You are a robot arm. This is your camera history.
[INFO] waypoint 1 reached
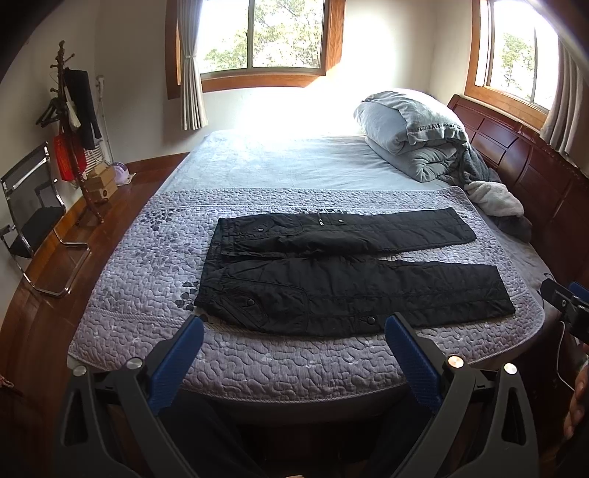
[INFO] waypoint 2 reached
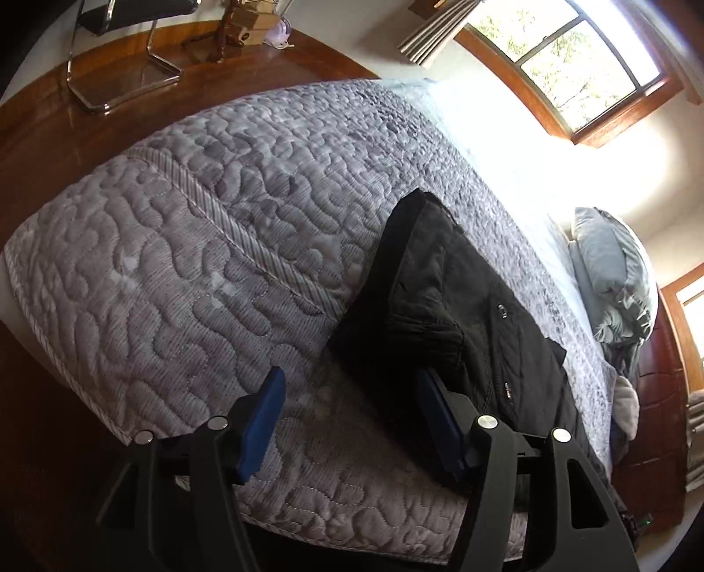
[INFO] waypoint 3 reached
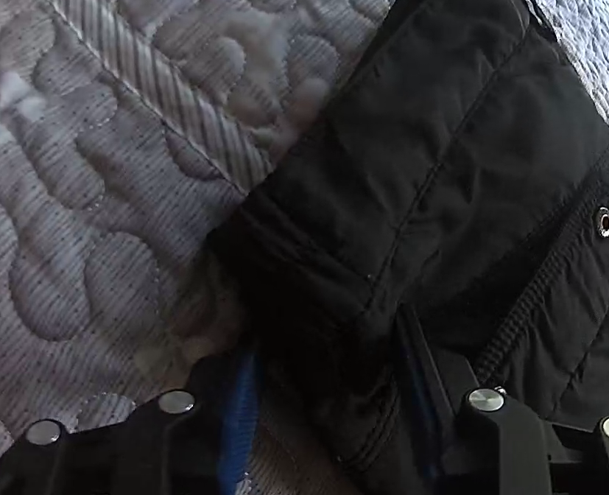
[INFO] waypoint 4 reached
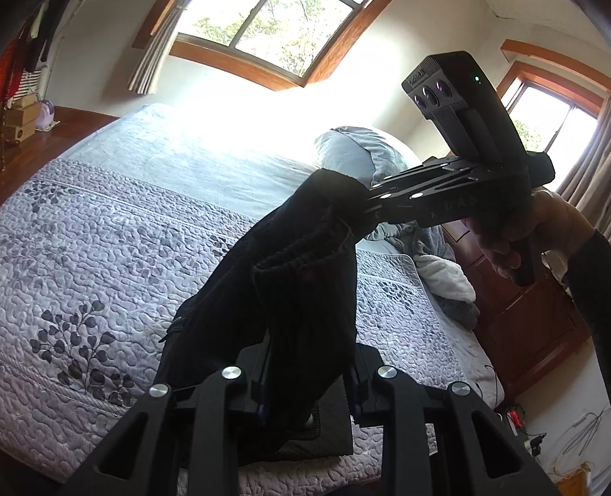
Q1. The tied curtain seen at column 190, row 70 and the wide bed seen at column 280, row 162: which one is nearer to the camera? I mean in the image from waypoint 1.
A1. Pretty sure it's the wide bed.

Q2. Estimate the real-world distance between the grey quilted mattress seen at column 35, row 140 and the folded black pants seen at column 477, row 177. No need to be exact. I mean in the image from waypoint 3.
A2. roughly 0.13 metres

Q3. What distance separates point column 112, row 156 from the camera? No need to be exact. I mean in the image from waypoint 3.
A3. Maybe 0.12 metres.

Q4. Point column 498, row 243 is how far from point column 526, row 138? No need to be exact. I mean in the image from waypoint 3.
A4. Just about 0.03 metres.

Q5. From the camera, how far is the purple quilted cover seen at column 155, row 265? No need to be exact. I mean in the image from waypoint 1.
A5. I'd say 0.56 metres.

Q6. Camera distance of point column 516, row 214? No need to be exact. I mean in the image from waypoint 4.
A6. Point column 516, row 214 sits about 0.13 metres away.

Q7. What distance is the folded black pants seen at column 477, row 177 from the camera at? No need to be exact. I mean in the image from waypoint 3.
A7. Its depth is about 0.12 metres.

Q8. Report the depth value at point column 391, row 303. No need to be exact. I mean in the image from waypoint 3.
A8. I'd estimate 0.11 metres.

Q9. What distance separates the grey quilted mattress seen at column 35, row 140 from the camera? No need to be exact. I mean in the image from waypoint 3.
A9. 0.11 metres, roughly.

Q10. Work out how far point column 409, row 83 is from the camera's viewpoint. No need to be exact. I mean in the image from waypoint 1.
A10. That's 1.68 metres.

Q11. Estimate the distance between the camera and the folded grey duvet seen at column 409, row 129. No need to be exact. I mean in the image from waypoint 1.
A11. It's 0.96 metres away.

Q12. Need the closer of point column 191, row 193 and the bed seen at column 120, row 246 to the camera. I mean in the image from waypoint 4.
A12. The bed seen at column 120, row 246 is closer to the camera.

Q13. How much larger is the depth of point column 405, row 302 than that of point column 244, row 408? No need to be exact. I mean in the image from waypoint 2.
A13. Estimated 0.06 metres.

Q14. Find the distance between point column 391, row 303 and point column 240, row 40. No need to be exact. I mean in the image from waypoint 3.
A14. 0.10 metres

